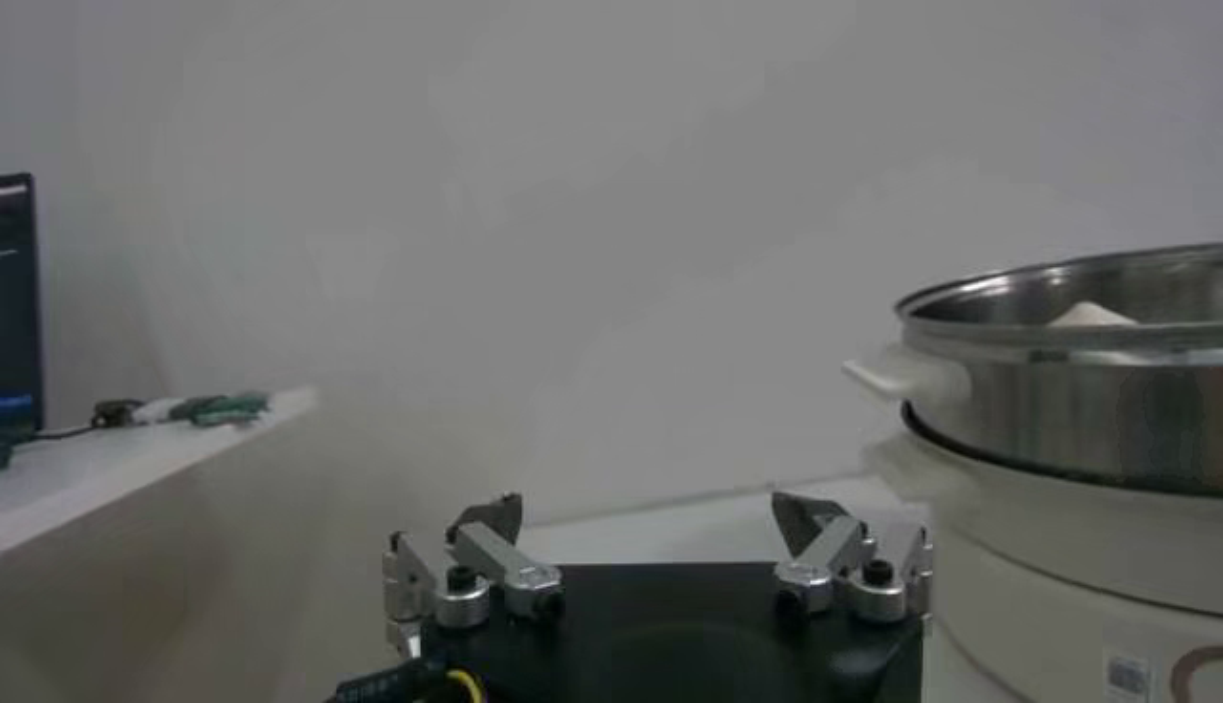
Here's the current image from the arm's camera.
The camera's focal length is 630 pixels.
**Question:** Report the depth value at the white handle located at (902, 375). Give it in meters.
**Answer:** About 0.344 m.

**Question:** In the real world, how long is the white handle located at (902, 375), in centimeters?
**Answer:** About 7.4 cm.

